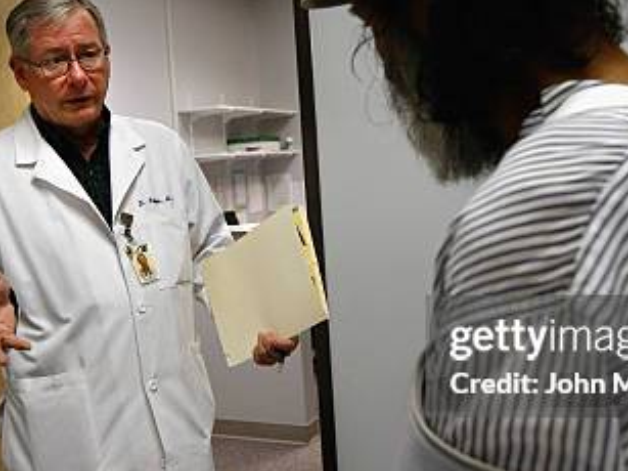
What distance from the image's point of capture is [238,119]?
5.08 m

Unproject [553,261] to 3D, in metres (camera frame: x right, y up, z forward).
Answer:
(0.16, -0.02, 0.54)

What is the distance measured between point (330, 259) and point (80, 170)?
2.05 feet

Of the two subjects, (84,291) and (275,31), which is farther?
(275,31)

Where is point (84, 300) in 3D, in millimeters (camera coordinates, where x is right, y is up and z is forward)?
(-424, -119, 1506)

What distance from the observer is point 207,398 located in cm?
165

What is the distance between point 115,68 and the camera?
403cm

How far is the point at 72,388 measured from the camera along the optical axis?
4.86 feet

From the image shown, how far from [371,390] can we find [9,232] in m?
0.89

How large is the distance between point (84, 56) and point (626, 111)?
1.22 meters

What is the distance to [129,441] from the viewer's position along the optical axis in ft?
4.96

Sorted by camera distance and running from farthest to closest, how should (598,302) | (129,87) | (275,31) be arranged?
(275,31)
(129,87)
(598,302)

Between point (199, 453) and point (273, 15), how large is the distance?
4.22 m

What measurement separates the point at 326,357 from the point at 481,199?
1.43 metres

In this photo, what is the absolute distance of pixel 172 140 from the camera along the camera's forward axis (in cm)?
176

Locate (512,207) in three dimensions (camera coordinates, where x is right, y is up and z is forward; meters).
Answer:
(0.14, 0.02, 0.56)

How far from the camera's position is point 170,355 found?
1.58 meters

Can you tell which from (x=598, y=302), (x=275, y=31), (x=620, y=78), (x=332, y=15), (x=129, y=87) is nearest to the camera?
(x=598, y=302)

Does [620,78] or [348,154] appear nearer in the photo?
[620,78]

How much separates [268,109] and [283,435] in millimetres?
1987

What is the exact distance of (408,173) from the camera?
1.87 meters

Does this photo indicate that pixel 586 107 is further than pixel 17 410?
No

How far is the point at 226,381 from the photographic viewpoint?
4260mm
